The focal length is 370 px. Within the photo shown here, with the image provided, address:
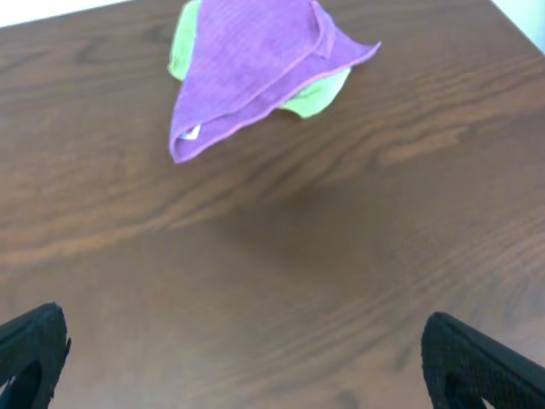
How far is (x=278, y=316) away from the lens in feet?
1.041

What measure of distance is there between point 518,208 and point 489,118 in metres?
0.111

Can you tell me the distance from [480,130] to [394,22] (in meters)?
0.184

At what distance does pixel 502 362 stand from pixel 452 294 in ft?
0.962

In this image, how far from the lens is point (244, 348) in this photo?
0.304 metres

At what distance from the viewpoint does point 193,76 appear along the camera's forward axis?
1.345 ft

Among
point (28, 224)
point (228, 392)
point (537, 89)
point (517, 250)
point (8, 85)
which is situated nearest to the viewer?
point (228, 392)

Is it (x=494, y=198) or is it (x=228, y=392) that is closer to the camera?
(x=228, y=392)

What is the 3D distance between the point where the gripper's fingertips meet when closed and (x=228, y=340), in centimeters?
22.7

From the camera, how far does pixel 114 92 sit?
1.347 ft

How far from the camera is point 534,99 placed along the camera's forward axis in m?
0.446

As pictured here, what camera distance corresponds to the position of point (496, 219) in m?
0.373

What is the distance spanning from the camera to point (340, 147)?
398 mm

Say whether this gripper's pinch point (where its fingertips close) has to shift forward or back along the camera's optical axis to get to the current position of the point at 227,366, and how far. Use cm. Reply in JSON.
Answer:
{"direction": "forward", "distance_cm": 20.2}

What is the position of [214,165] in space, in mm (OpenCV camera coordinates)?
(-61, -41, 378)

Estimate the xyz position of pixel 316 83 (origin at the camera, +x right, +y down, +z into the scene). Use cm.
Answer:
(4.7, -13.3, 40.9)

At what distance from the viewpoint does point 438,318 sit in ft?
0.308

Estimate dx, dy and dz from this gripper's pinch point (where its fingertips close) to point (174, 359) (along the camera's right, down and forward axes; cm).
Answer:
(-7.2, 9.3, 20.1)

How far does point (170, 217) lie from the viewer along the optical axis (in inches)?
13.76

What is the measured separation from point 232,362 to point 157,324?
0.233 feet

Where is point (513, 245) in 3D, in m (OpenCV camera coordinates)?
(0.225, 0.039, 0.362)

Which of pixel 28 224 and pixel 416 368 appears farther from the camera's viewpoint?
pixel 28 224

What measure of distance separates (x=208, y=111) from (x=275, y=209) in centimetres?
13.0

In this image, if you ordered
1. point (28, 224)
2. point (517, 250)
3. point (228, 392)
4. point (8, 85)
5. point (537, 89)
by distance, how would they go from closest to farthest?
point (228, 392)
point (28, 224)
point (517, 250)
point (8, 85)
point (537, 89)

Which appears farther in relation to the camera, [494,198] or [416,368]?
[494,198]

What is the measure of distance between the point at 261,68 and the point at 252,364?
29.7 centimetres

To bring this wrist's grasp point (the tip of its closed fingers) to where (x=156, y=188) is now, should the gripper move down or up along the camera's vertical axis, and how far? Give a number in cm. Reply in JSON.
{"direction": "up", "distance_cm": 5.1}
